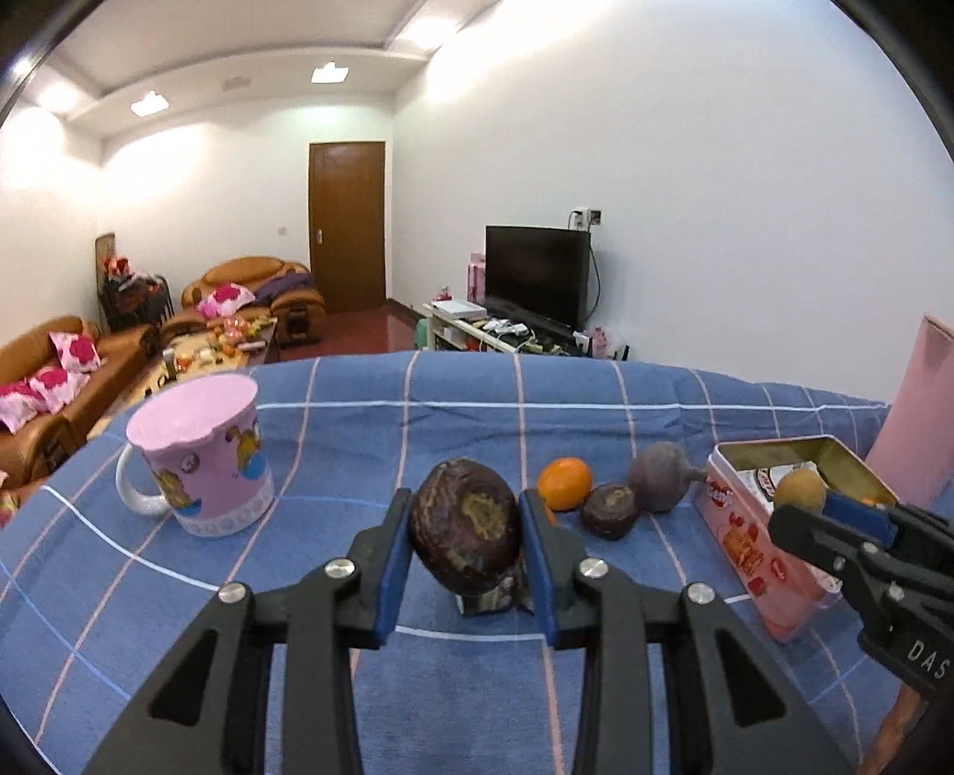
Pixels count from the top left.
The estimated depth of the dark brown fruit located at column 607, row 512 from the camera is 20.8 centimeters.
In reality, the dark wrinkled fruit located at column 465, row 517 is 3.6 centimeters wide.
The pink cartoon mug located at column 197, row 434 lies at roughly 16.2 centimeters from the camera.
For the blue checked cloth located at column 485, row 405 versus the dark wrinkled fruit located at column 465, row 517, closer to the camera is the dark wrinkled fruit.
